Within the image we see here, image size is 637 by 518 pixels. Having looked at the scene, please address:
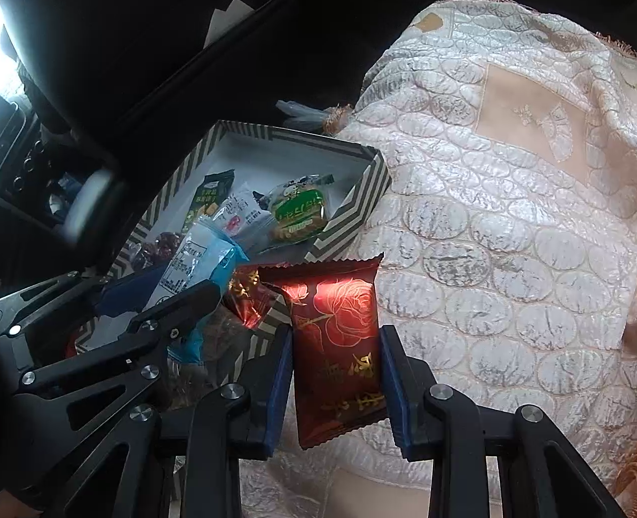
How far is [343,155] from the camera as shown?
232mm

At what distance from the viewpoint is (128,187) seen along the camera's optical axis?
0.353 metres

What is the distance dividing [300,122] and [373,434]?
46.7cm

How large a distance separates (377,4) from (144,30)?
500 mm

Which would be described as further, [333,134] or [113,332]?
[333,134]

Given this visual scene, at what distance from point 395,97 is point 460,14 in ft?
0.835

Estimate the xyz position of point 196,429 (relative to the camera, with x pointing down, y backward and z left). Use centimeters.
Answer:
(4.1, -6.2, 3.0)

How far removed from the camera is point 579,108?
8.70 inches

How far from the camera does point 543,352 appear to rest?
14.4cm

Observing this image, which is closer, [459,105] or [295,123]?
[459,105]

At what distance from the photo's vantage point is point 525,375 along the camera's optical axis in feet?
0.466

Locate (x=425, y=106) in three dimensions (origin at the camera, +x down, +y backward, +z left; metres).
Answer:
(-0.147, -0.256, -0.100)

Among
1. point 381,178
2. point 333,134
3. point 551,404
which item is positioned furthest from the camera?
point 333,134

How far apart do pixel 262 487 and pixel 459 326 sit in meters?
0.169

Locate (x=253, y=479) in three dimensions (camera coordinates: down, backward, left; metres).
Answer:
(0.151, -0.169, 0.047)

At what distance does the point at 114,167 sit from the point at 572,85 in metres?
0.607

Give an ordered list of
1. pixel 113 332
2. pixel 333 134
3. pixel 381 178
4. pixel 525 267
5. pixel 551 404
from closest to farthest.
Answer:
pixel 551 404, pixel 525 267, pixel 381 178, pixel 113 332, pixel 333 134

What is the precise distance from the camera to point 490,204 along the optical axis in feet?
0.629

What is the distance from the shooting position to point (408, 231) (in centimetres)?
20.1

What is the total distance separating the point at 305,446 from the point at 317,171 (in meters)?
0.215

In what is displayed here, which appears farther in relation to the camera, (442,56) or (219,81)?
(219,81)

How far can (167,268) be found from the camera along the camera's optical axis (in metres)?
0.167

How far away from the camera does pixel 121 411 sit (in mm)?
76
